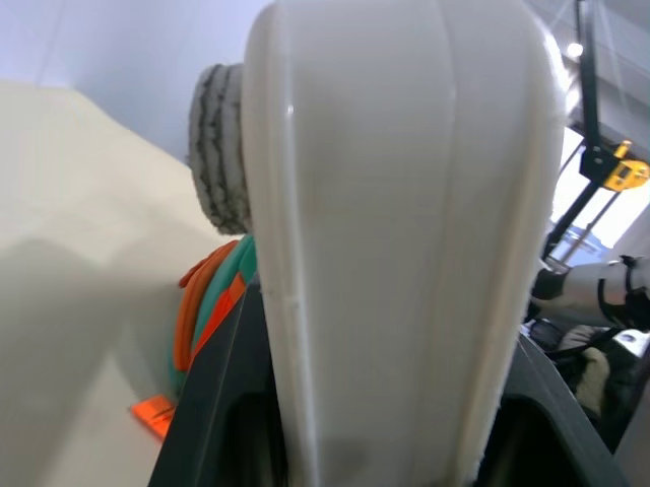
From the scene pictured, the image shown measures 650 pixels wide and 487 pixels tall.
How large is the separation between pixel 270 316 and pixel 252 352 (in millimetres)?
10

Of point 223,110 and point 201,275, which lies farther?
point 201,275

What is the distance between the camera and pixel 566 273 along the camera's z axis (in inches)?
18.18

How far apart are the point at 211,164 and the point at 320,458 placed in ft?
0.154

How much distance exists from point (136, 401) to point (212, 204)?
0.242 m

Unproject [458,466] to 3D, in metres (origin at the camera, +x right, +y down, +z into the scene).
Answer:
(0.020, 0.034, 0.060)

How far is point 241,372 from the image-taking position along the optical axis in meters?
0.061

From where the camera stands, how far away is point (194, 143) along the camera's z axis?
0.059 metres

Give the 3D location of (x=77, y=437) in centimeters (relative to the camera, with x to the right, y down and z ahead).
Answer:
(-13.4, 10.5, 21.5)

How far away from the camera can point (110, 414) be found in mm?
236

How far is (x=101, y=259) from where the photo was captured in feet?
1.155

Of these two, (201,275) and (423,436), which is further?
(201,275)

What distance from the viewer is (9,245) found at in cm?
30.6

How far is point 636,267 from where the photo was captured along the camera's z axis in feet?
1.322

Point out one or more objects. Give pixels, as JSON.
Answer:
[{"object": "white box", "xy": [400, 233]}]

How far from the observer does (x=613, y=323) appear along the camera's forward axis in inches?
16.72

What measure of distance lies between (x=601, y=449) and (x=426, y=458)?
2.5 centimetres

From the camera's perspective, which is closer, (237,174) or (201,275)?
(237,174)
